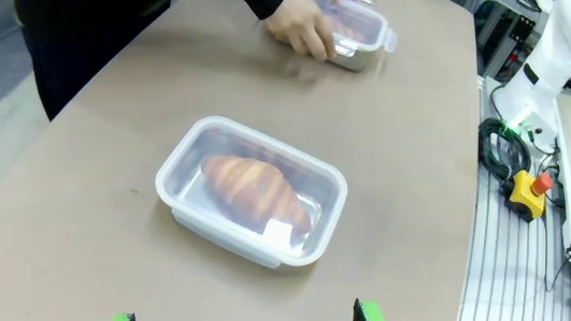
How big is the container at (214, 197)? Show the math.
Real size ≈ 20.6 cm
Edges: (169, 156), (333, 232)
Size in the image = sqrt((333 - 169)^2 + (232 - 156)^2) = 181 px
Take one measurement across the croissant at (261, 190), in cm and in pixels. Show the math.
Real size ≈ 7.9 cm
Edges: (232, 213), (282, 174)
Size in the image = sqrt((282 - 232)^2 + (213 - 174)^2) = 63 px
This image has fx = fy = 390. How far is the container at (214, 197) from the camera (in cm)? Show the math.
Distance from the camera = focal length * real size / size in the image = 390 * 20.6 / 181 = 44.4 cm
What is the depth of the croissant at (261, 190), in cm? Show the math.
Distance from the camera = focal length * real size / size in the image = 390 * 7.9 / 63 = 48.9 cm
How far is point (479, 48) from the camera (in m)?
2.049
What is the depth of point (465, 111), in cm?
63.4
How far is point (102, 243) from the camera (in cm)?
42.5
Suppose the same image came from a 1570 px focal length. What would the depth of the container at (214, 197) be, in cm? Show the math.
Distance from the camera = focal length * real size / size in the image = 1570 * 20.6 / 181 = 178.7 cm
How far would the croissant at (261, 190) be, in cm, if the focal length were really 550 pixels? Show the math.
Distance from the camera = focal length * real size / size in the image = 550 * 7.9 / 63 = 69.0 cm
